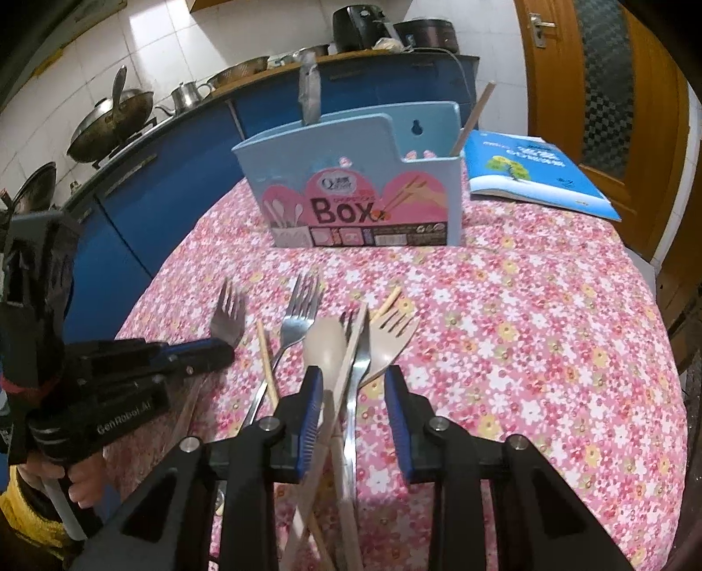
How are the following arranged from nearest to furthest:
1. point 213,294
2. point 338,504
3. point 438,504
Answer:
point 438,504 < point 338,504 < point 213,294

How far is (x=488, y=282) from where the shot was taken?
6.89 inches

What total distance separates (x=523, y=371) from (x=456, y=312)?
5.9 centimetres

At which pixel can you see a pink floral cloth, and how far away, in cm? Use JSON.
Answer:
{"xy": [526, 351], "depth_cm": 13.6}

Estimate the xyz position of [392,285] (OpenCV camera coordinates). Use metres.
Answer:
(0.030, -0.014, 0.195)

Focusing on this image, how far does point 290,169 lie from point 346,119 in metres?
0.064

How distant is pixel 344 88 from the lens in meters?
0.619

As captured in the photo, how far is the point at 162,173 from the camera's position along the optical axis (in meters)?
0.448

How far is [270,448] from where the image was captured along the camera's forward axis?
72 millimetres

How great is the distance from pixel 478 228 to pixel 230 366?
251 millimetres

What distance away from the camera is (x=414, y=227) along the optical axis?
0.686 feet

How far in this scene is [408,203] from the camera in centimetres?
19.4

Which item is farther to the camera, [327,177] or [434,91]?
[434,91]

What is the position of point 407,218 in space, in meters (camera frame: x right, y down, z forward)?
(0.044, -0.069, 0.204)

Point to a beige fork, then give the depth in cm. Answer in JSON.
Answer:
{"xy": [390, 334], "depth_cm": 16.6}

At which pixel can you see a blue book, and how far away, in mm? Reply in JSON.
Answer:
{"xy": [535, 175], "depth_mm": 251}

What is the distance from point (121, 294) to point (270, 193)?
1.921ft

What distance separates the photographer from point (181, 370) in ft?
0.442

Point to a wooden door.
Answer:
(592, 66)

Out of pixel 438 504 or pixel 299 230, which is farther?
pixel 299 230

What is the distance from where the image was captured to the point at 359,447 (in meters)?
0.128
